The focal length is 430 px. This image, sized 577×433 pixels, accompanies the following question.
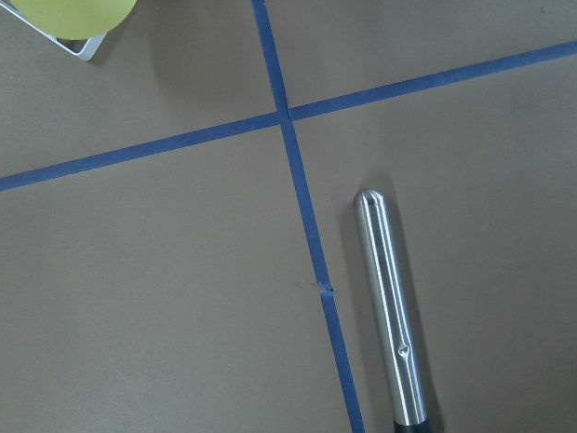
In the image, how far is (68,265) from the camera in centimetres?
33.5

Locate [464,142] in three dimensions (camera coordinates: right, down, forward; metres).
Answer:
(0.133, -0.056, 0.328)

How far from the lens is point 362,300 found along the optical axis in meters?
0.334

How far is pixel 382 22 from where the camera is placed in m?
0.324

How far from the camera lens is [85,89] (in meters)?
0.328

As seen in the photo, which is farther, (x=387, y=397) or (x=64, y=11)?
(x=387, y=397)

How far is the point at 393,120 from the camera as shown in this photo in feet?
1.074

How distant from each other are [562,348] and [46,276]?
40.5 centimetres

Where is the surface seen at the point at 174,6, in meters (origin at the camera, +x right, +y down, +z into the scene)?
(-0.085, -0.158, 0.324)

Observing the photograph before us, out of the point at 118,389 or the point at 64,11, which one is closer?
the point at 64,11

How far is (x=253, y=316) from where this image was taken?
0.336 meters

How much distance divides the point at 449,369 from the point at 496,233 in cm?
11.1

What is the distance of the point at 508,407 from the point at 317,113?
27.3cm

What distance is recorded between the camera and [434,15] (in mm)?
323

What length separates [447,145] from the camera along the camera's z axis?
1.076 ft

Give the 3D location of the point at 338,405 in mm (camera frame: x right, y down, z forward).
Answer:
(39, 148, 339)

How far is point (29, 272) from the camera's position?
33.6 centimetres

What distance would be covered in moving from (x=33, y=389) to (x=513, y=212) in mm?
399

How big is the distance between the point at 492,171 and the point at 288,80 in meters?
0.169

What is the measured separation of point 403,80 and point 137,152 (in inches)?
8.21
